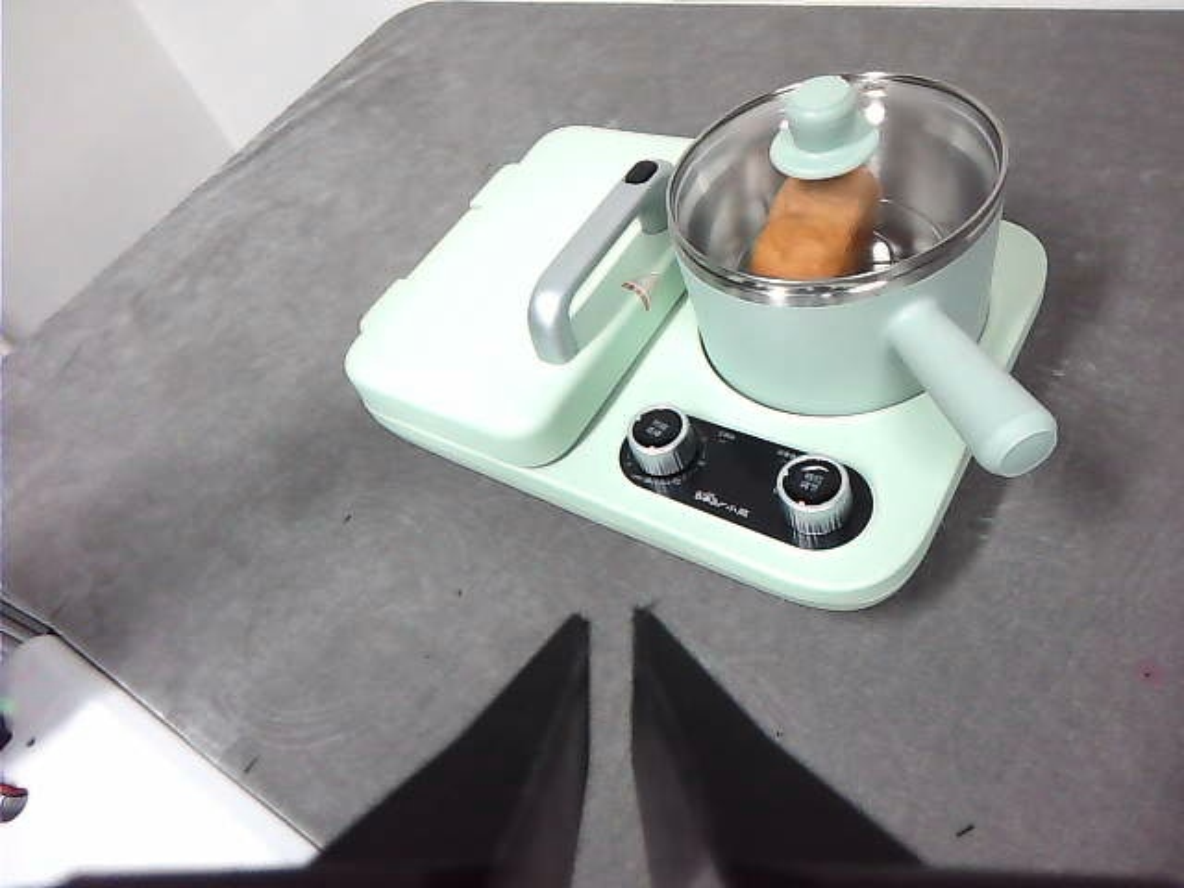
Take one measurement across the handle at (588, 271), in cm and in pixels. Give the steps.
True span ≈ 13.1 cm
Edges: (535, 347), (666, 163)
Span in the image = √((666 − 535)² + (347 − 163)²) = 226 px
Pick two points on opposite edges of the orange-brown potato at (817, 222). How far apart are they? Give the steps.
True span ≈ 5.1 cm
Edges: (766, 222), (874, 222)
Span in the image = 874 − 766 = 108 px
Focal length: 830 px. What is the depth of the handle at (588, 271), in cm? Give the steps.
Distance = focal length × true span / span in the image = 830 × 13.1 / 226 = 48.1 cm
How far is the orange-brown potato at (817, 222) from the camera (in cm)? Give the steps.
Distance = focal length × true span / span in the image = 830 × 5.1 / 108 = 39.2 cm
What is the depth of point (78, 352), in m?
0.759
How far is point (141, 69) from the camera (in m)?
1.412
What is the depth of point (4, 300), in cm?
138.0
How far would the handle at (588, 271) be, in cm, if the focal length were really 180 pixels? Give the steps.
Distance = focal length × true span / span in the image = 180 × 13.1 / 226 = 10.4 cm
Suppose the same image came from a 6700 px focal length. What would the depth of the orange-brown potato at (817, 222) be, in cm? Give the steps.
Distance = focal length × true span / span in the image = 6700 × 5.1 / 108 = 316.4 cm
